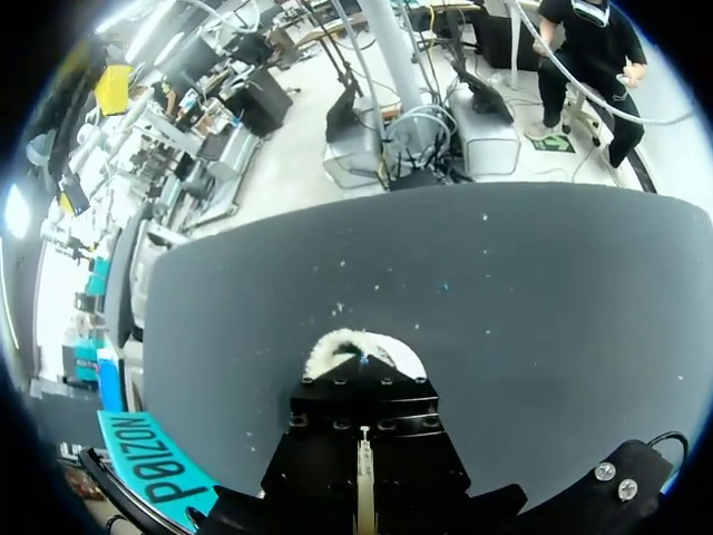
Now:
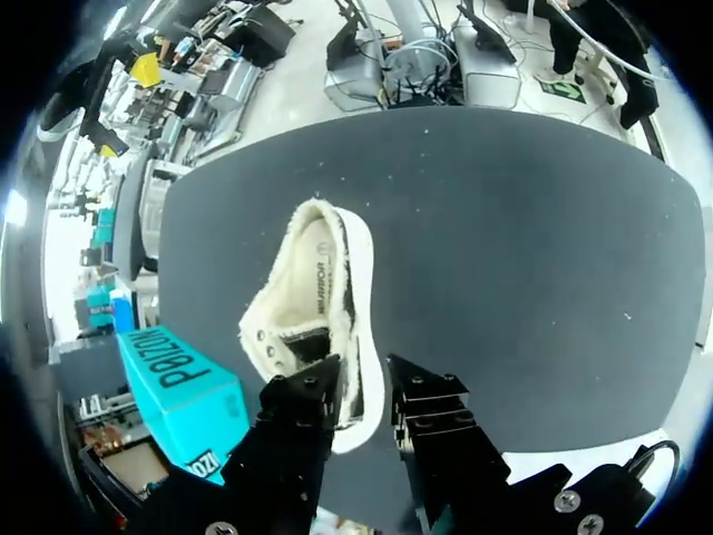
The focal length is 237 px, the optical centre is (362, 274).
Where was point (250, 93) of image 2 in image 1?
[247, 163]
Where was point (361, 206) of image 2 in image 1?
[410, 330]
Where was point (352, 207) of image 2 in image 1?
[397, 331]
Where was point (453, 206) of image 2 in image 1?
[531, 321]
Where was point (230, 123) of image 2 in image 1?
[227, 193]
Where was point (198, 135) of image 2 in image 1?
[196, 202]
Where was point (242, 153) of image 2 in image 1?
[237, 236]
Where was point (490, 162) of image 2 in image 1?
[563, 255]
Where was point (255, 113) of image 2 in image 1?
[252, 185]
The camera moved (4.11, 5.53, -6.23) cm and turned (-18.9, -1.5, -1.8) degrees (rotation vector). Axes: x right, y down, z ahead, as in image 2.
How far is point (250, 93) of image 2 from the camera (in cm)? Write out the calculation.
Same point in image 1: (247, 163)
Lens distortion: too large to triangulate
Depth by eye ≈ 131.1 cm
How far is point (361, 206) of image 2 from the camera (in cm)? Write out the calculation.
Same point in image 1: (410, 330)
Lens distortion: small
Without the rotation = (410, 330) rotated by (18.9, 1.5, 1.8) degrees = (415, 252)
Disparity in x = 415 - 361 = 54 px
Pixels from centre = 415 - 362 = 53 px
Depth = (focal length × move right - pixels from centre × move ahead) / disparity = (237 × 4.11 - 53 × (-6.23)) / 54 = (974.07 - (-330.19)) / 54 = 1304.26 / 54 = 24.2 cm
